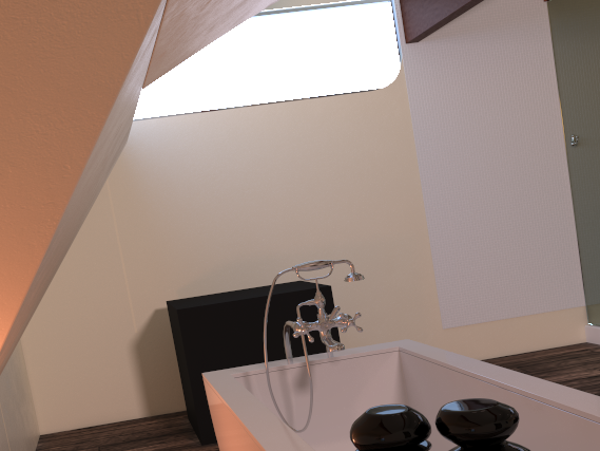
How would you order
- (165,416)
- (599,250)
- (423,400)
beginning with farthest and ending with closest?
(599,250) → (165,416) → (423,400)

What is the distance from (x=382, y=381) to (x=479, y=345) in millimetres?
3357

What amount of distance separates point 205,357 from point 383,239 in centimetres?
186

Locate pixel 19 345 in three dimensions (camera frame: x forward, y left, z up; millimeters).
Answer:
(5788, 1777, -755)

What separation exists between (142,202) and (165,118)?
1.83 ft

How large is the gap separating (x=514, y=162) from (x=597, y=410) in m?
4.70

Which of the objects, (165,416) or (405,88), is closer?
(165,416)

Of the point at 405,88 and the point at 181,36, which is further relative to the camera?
the point at 405,88

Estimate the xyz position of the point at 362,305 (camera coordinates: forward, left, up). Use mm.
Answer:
(6389, -423, -548)

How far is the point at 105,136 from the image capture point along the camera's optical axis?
77.2 inches

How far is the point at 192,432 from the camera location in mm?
5418

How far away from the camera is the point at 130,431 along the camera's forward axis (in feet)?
18.6

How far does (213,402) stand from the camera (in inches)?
124

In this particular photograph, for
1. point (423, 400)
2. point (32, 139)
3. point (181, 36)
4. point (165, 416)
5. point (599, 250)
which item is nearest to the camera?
point (32, 139)

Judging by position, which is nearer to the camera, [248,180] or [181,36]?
[181,36]

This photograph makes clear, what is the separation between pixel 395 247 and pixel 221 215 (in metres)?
1.21

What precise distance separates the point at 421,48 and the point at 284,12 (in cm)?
96

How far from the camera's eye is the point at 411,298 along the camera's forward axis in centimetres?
646

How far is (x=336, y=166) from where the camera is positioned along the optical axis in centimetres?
637

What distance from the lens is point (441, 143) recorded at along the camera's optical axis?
21.4 feet

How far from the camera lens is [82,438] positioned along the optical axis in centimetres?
564

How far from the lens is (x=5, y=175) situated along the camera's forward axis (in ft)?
5.83

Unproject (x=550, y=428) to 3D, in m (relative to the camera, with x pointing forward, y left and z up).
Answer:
(2.25, -0.61, -0.49)
